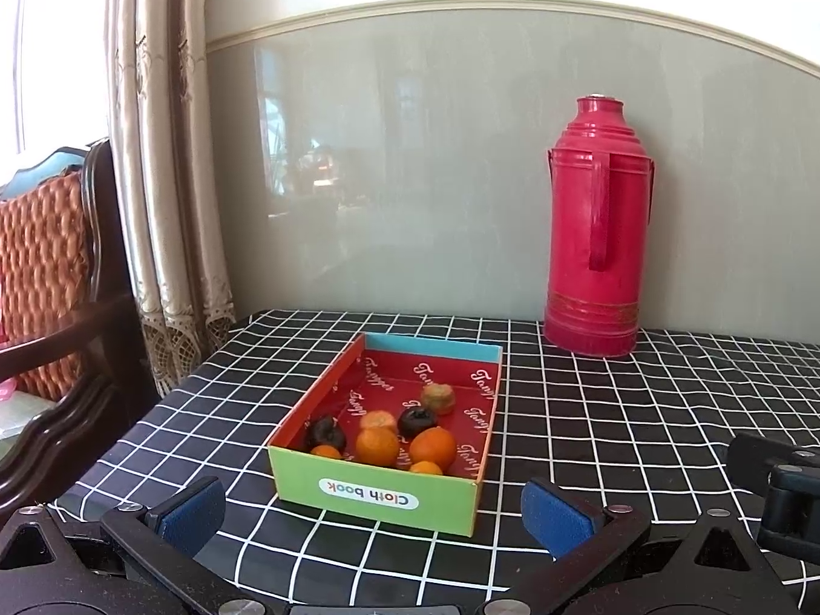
Input: Which vertical line of a 3x3 composition grid lies closer to the orange cushion at (x=6, y=292): right or left?
Output: Left
Input: Hit the tall red thermos at (x=596, y=244) from its left side, as seen in the image: would it move toward the picture's middle?
Output: No
Input: To move the orange cushion at (x=6, y=292) toward the middle of the image, do I slide it left or right?
Output: Right
